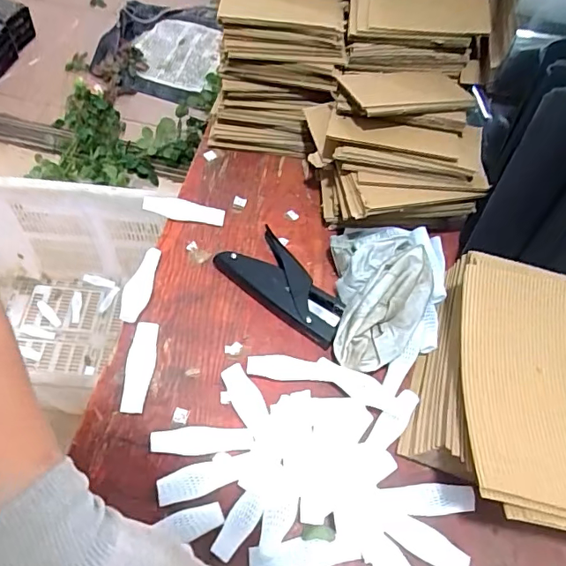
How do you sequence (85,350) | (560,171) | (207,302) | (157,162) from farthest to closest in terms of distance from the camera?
(157,162), (85,350), (207,302), (560,171)

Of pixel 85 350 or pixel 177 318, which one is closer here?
pixel 177 318

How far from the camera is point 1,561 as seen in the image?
0.636 feet

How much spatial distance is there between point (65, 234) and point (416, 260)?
3.592 feet

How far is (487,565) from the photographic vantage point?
423mm

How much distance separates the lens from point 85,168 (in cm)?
168.0

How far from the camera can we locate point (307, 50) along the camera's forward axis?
0.58m

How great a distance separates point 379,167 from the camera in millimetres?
527

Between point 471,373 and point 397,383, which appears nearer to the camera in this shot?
point 471,373

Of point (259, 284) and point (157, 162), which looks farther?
point (157, 162)

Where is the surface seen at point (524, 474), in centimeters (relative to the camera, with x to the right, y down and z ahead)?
(17.2, 13.7, 35.3)

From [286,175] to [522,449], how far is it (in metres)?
0.41

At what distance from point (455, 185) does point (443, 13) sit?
0.840 ft

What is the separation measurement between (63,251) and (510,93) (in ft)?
3.97

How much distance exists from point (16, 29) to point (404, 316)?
2.14m

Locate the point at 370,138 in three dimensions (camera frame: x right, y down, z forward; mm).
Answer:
(93, -153, 525)

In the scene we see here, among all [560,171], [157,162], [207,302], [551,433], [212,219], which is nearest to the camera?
[551,433]

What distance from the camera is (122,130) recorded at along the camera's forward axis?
175.8 cm

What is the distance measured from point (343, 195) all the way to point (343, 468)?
0.28m

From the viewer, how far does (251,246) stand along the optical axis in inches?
22.76

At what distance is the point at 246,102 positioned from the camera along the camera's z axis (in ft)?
2.02

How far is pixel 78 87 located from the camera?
1906 mm

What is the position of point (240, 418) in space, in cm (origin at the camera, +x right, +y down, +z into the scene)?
(-4.0, 12.7, 46.3)
